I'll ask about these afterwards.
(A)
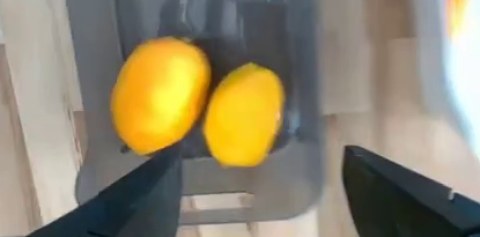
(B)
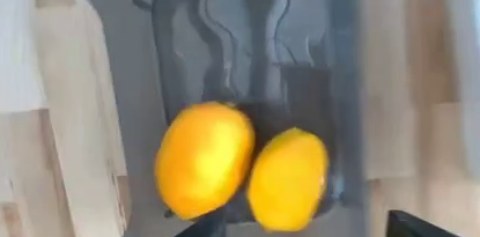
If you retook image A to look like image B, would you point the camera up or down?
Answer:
up
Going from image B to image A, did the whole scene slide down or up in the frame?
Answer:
up
